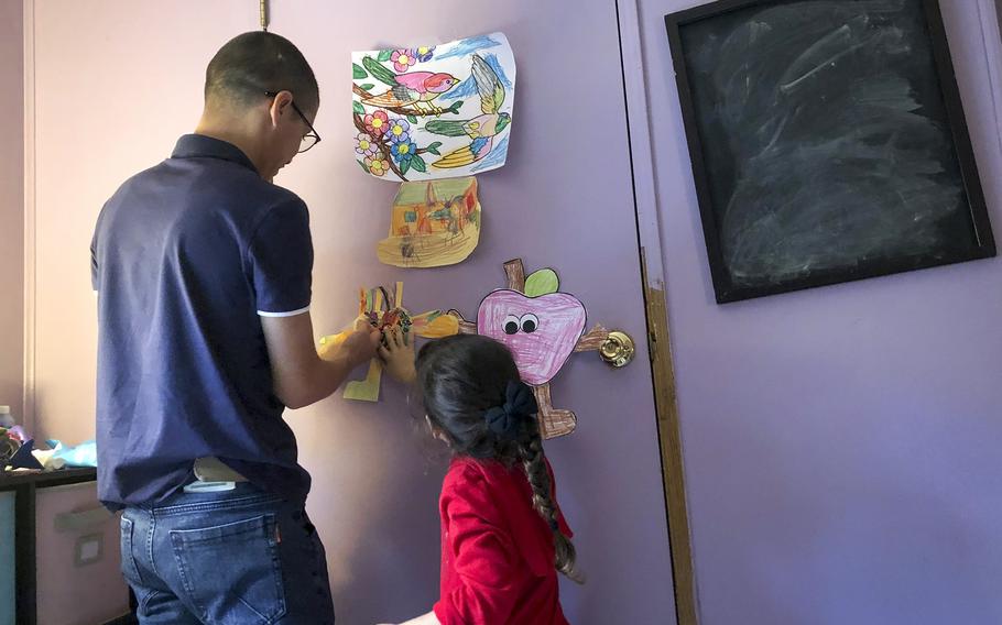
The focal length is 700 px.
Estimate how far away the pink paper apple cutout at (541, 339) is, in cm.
125.2
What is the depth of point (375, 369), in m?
1.323
